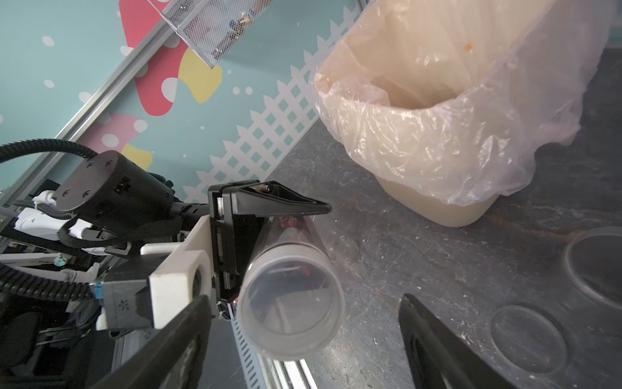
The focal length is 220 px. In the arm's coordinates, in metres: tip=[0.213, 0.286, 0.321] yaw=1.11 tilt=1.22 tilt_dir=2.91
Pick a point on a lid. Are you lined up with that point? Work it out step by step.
Lid: pixel (291, 302)
Going straight down, the gripper lands at: (328, 320)
Offset right in the picture ≈ -0.015 m
Offset up in the picture ≈ 0.007 m
Picture right, in the arm's axes = (cos(yaw), sin(yaw)) = (cos(1.11), sin(1.11)) = (0.445, 0.896)
Picture up, in the arm's axes = (-sin(yaw), cos(yaw)) = (-0.896, 0.445)
Move = offset right * picture right + offset up * picture up = -0.015 * (0.445, 0.896) + 0.007 * (-0.896, 0.445) = (-0.013, -0.010) m
New position = tip + move = (0.213, 0.286) + (-0.013, -0.010) = (0.200, 0.276) m
Distance to move = sqrt((-0.013)^2 + (-0.010)^2) = 0.016 m
Lined up (within 0.02 m)? 0.016 < 0.02, so yes
